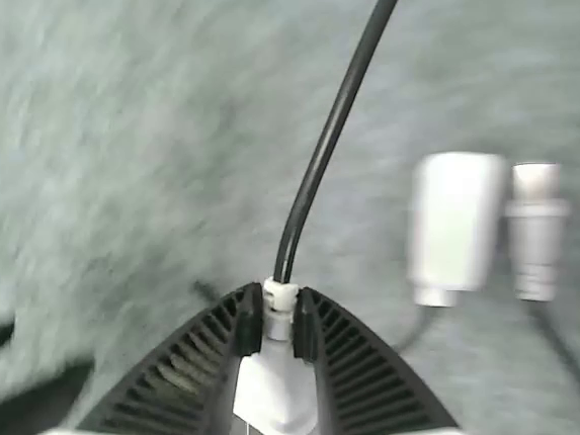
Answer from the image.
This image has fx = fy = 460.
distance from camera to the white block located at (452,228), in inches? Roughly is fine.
6 inches
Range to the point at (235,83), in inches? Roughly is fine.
8 inches
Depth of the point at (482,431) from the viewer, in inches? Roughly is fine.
7 inches
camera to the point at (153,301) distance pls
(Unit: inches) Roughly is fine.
9 inches
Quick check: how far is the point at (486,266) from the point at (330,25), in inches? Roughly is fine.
5 inches
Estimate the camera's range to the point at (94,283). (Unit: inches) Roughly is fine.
9 inches
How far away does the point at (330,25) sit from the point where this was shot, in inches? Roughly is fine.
8 inches
